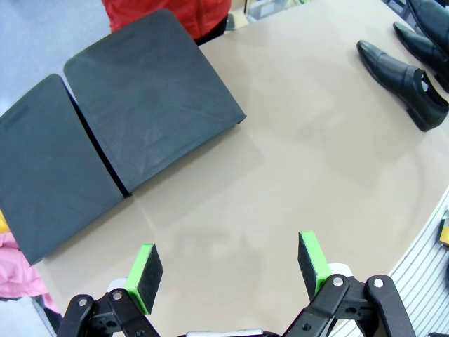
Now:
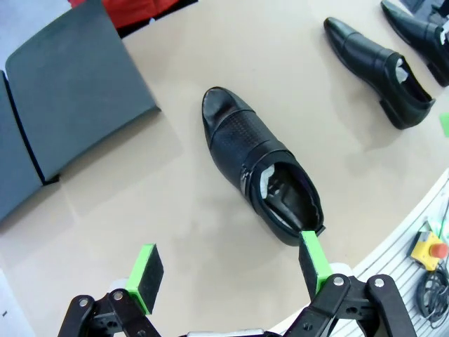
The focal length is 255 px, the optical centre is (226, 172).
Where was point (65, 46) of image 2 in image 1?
[141, 55]
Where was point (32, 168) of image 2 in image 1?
[109, 180]
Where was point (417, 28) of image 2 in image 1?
[426, 45]
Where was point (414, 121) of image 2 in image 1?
[436, 123]
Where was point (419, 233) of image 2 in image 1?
[443, 220]
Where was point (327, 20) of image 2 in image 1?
[360, 43]
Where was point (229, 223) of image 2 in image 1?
[312, 221]
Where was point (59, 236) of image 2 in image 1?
[134, 255]
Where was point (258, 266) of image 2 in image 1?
[339, 256]
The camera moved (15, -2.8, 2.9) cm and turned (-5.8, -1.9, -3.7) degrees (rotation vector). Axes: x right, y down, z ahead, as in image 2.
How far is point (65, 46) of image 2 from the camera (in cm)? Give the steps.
In image 1: (141, 55)
Lens distortion: too large to triangulate
Depth ≈ 31.9 cm
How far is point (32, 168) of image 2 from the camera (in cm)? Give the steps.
In image 1: (109, 180)
Lens distortion: too large to triangulate
Depth ≈ 32.2 cm
